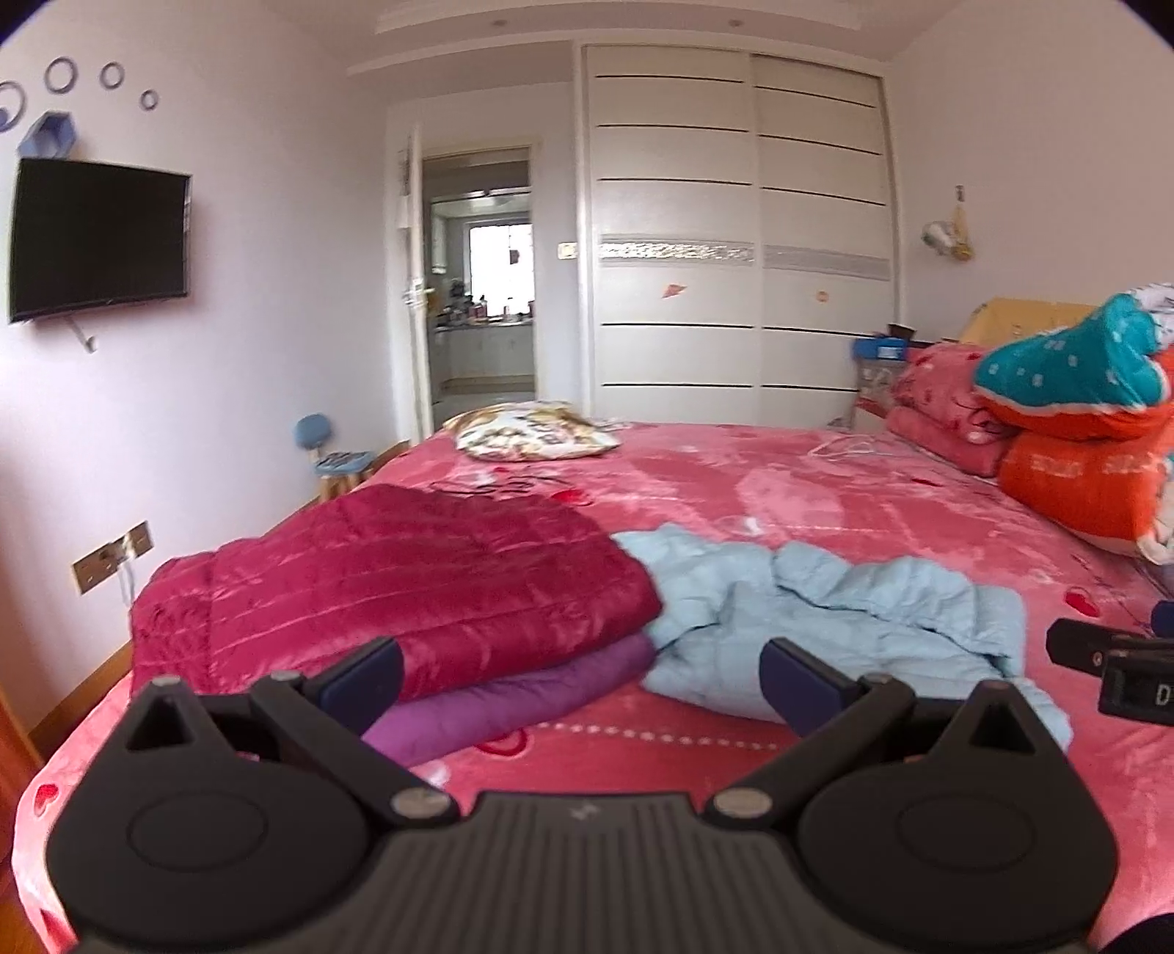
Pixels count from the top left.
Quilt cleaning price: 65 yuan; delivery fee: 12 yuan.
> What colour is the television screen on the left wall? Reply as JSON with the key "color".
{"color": "black"}
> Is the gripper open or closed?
It is open.
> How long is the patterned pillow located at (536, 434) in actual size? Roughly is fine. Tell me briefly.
I'd guess 0.4 m.
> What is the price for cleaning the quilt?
65 yuan
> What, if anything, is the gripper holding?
The gripper is not holding anything.
